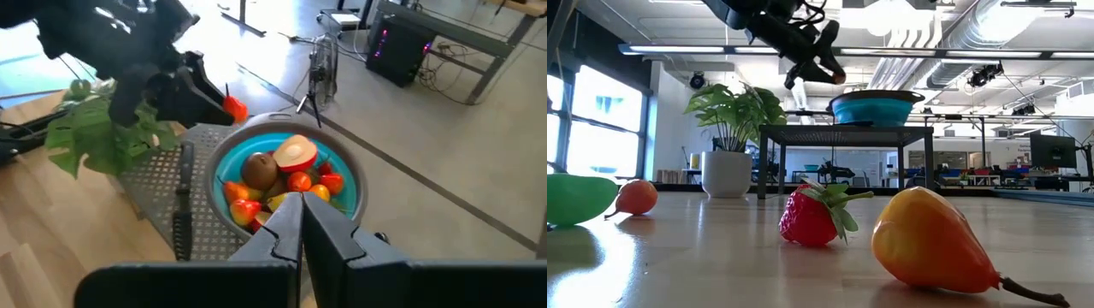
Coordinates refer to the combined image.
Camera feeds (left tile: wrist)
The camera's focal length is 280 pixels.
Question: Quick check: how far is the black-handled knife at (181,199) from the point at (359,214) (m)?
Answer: 0.238 m

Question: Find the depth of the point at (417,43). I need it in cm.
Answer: 239.9 cm

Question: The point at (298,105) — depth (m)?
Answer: 2.242 m

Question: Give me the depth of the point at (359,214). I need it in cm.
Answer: 31.0 cm

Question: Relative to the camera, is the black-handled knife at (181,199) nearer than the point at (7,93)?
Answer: Yes

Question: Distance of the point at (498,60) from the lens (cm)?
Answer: 235.3 cm

